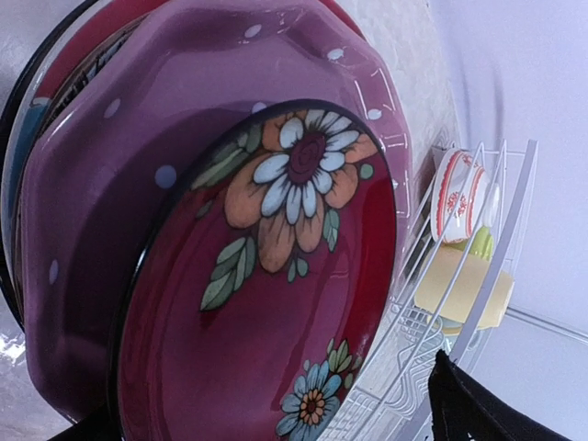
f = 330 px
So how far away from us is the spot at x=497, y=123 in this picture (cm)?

approx. 38.1 centimeters

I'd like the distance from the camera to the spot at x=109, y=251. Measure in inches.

approx. 3.1 inches

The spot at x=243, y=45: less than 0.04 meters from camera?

no

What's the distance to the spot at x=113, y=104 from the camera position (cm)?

approx. 6.5 centimeters

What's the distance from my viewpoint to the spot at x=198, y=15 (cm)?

approx. 7.0 centimeters

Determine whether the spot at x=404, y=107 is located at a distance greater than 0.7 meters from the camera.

no

